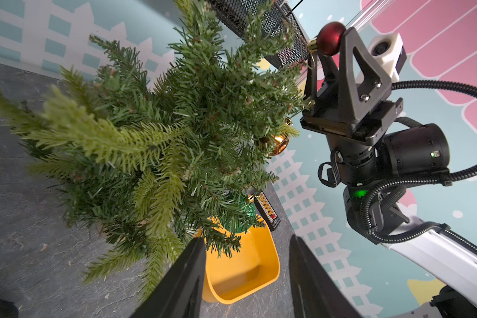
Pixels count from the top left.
Q1. How far laterally do the gripper fingers have to travel to be aligned with the small red ball at x=328, y=38? Reply in plain English.
A1. The arm's lateral step to align the jaws with the small red ball at x=328, y=38 is 3.2 inches right.

Q2. how far forward along the tool axis is the small red ball at x=328, y=38 relative to the finger tips
Reply in plain English.
A2. Counting only the direction the gripper points, the small red ball at x=328, y=38 is ahead of the jaw tips by 5.8 inches.

